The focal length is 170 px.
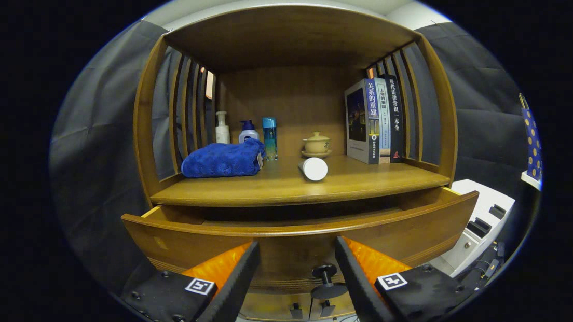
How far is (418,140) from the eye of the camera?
317mm

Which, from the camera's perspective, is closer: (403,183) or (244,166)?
(403,183)

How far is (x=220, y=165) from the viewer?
0.336 meters

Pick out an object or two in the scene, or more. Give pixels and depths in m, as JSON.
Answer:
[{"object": "drawer", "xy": [300, 236], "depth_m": 0.143}, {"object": "white cylinder", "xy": [314, 168], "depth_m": 0.275}, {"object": "blue towel", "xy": [223, 159], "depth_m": 0.339}, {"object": "table", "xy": [300, 186], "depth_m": 0.262}, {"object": "lidded teacup", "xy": [316, 144], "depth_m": 0.486}]

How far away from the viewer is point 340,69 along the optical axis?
52.9 cm

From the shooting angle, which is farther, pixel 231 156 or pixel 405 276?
pixel 231 156

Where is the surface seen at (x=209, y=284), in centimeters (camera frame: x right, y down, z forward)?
(-4.3, 7.4, 6.0)

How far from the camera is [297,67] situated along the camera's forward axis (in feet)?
1.753

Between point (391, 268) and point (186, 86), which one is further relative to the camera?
point (186, 86)

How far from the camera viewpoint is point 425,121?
89.4cm

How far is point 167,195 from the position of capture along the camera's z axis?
240 mm

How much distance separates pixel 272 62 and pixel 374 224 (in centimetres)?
61.0

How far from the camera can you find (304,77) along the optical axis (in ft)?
1.778

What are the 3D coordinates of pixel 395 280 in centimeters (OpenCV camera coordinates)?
(5.7, 7.0, 5.2)

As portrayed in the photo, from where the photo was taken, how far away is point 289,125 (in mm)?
578

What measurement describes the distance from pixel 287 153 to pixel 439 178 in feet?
1.565

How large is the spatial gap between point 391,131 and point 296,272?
0.414 meters

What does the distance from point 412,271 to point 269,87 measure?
634 mm
